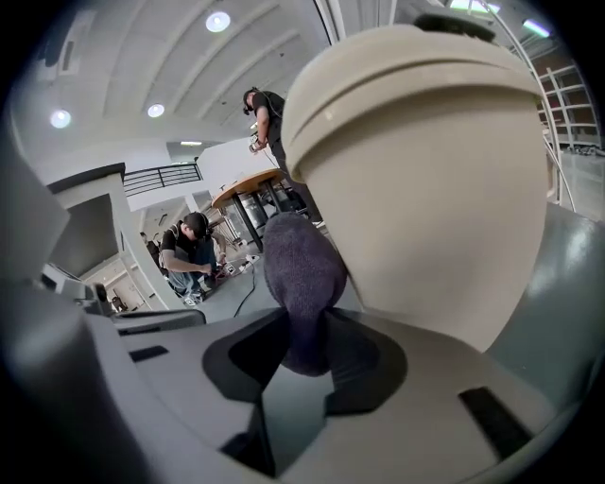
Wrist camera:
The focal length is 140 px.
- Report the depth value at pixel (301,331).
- Approximately 9.2 centimeters.
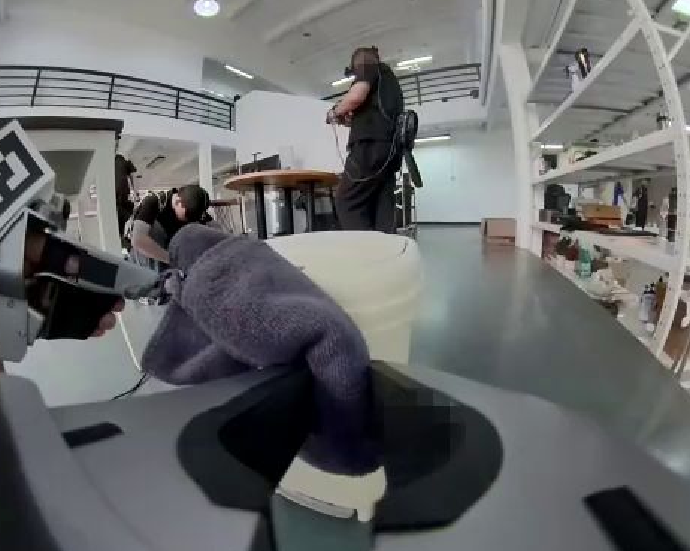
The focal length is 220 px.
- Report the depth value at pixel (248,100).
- Approximately 413.0 centimeters.
